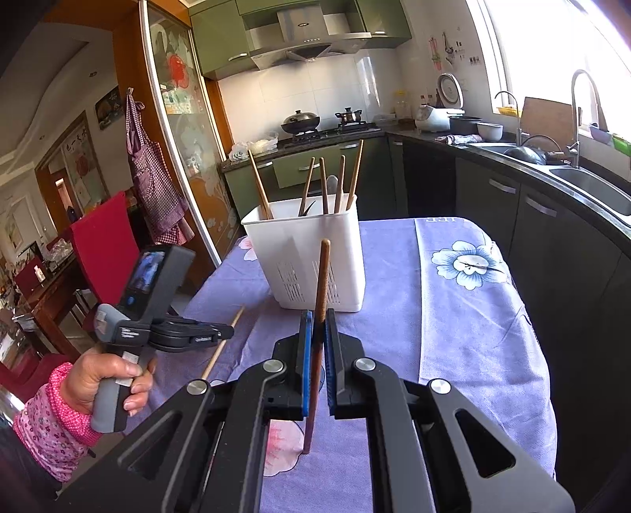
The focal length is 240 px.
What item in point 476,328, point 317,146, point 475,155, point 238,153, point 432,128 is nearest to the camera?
point 476,328

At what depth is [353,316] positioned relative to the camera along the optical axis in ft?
1.106

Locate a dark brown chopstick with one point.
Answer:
[320, 292]

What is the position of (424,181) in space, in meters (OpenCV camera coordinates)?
(0.630, -0.445, 1.223)

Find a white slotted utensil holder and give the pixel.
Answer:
(316, 257)

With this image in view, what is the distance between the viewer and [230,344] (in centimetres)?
33.8

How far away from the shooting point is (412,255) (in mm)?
422

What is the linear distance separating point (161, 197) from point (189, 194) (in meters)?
0.173

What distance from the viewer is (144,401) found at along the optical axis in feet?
0.573

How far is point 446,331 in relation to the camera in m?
0.272

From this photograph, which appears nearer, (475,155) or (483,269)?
(483,269)

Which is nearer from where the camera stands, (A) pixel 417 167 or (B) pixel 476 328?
(B) pixel 476 328

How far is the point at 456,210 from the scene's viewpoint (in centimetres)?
97.8

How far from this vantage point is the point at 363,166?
1696 mm

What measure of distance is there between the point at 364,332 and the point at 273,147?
1.876 m

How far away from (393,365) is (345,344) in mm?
198

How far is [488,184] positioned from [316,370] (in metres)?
0.902

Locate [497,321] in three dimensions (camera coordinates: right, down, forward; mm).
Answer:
(250, 82, 254)

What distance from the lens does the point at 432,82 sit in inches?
54.23
